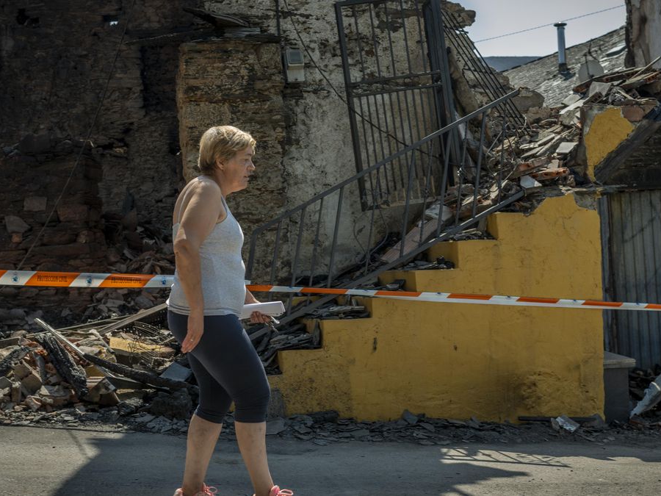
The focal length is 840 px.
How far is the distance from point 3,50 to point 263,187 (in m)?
12.6

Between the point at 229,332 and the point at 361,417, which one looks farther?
the point at 361,417

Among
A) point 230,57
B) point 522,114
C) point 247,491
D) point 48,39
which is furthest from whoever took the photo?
point 48,39

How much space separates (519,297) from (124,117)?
43.0 feet

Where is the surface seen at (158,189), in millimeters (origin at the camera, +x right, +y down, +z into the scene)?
(-3607, -1216, 17610)

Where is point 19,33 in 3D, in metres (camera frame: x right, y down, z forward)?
(-6.58, -4.54, 17.83)

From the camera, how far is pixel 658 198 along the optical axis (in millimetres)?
9168

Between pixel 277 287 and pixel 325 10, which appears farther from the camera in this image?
pixel 325 10

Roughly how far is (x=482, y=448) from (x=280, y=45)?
416 cm

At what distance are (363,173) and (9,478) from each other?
3.34 metres

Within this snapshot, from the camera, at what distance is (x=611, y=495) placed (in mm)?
4359

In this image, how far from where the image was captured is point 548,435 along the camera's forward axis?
6208 millimetres

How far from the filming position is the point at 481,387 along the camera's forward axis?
21.1ft

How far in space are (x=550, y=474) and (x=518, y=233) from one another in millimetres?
2164

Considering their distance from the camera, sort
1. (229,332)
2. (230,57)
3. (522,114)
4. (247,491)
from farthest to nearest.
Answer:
(522,114), (230,57), (247,491), (229,332)

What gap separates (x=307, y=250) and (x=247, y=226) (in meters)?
0.62

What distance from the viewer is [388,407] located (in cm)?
628

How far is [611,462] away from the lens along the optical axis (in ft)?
17.3

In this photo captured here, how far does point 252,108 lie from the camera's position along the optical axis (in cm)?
754

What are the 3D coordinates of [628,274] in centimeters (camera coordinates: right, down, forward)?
(327, 29, 913)

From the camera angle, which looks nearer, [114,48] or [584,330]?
[584,330]

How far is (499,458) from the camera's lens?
5.39m

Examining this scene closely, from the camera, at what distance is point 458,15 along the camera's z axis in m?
10.6
